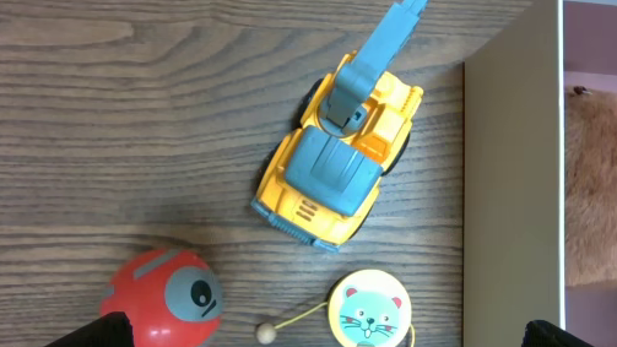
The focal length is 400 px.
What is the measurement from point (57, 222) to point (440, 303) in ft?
0.775

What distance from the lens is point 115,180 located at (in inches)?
9.47

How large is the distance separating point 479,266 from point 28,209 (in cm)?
26.5

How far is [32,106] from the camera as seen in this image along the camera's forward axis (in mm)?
242

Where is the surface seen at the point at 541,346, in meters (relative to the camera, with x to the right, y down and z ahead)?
(0.051, 0.038, 0.082)

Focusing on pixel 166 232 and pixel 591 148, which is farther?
pixel 166 232

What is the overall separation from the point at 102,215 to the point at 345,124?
0.500 ft

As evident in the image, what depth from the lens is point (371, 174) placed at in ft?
0.598

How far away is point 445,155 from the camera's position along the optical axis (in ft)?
0.845

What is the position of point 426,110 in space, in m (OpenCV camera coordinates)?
(0.078, -0.041, 0.260)

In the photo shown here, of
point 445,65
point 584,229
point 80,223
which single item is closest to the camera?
point 584,229

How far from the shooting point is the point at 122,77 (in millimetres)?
248

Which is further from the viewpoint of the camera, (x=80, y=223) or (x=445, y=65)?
(x=445, y=65)

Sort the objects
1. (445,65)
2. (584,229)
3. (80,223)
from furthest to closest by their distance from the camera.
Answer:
(445,65) > (80,223) > (584,229)

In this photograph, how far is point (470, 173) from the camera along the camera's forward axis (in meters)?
0.247

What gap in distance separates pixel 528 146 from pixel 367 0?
0.471 ft

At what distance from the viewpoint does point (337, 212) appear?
0.613 feet

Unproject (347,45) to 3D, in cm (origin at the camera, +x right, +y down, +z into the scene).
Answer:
(2.6, -8.2, 26.1)

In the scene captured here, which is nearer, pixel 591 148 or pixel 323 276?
pixel 591 148

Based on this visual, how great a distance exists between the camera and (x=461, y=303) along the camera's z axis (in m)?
0.247

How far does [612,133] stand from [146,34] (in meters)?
0.262

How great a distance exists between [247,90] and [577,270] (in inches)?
8.20

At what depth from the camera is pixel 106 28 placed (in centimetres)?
25.1
